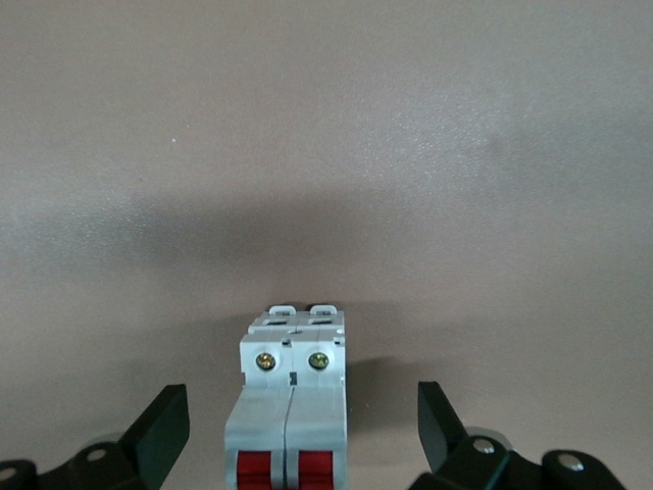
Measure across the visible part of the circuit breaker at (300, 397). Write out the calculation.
Physical size ~ 3.5 cm
Edges: (239, 397), (346, 397)
Size in the image = 346 - 239 = 107 px
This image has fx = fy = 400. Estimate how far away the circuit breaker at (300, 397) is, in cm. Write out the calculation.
Distance = focal length * physical size / size in the image = 400 * 3.5 / 107 = 13.1 cm
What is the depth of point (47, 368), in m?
0.182
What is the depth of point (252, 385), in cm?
13.4
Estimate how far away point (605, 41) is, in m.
0.155
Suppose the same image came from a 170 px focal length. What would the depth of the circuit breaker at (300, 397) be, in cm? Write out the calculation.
Distance = focal length * physical size / size in the image = 170 * 3.5 / 107 = 5.6 cm
